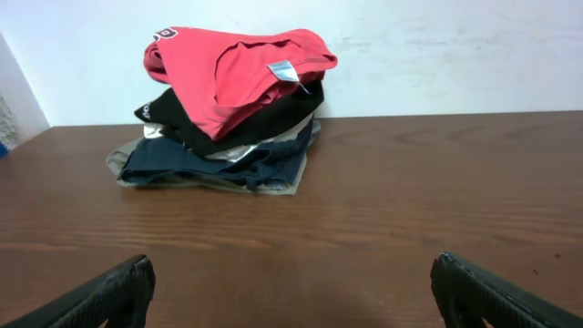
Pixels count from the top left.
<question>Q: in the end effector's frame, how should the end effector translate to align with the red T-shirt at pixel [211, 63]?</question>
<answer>left: 10.0 cm, then up: 2.4 cm</answer>
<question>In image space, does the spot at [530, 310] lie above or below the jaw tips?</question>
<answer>below</answer>
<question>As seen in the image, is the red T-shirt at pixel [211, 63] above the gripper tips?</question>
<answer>yes</answer>
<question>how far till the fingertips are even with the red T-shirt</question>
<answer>~30.7 cm</answer>
